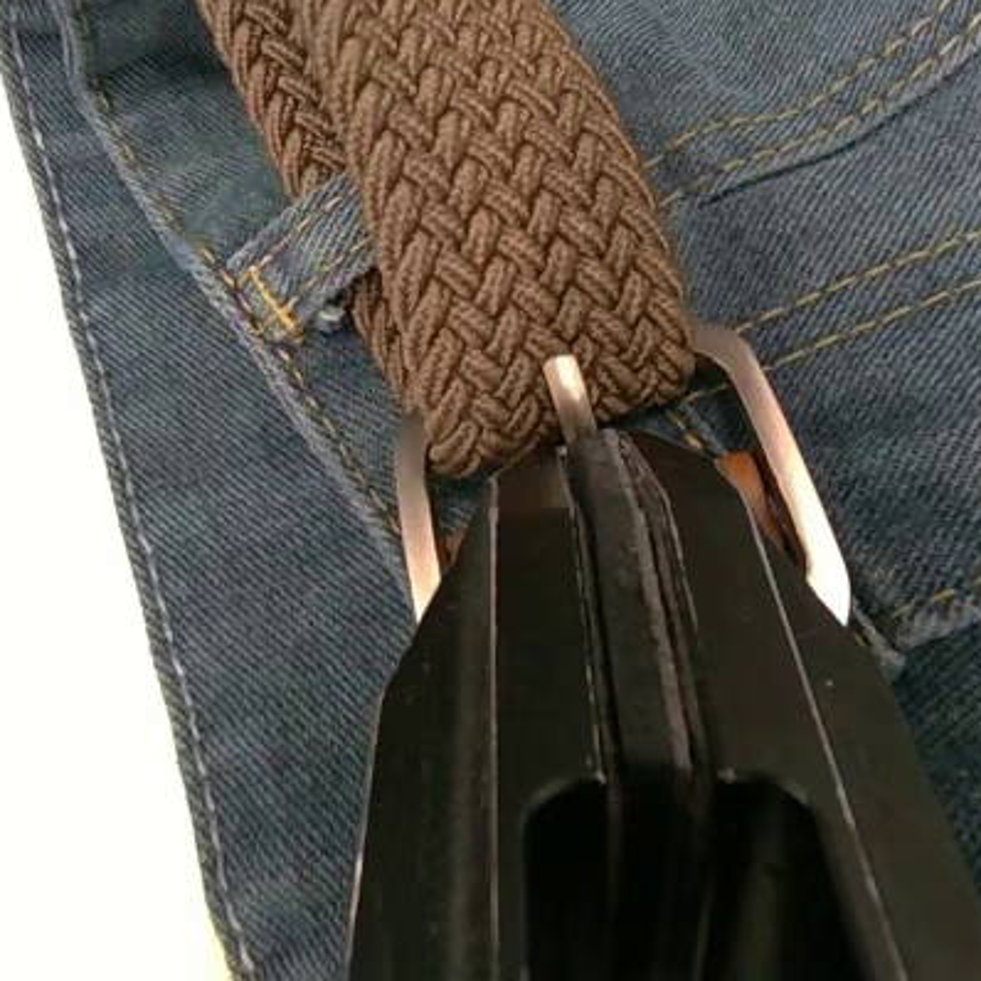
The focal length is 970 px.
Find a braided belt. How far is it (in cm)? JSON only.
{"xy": [395, 55], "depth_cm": 10.4}
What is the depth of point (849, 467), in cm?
10.1
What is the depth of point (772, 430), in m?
0.089
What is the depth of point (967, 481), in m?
0.094
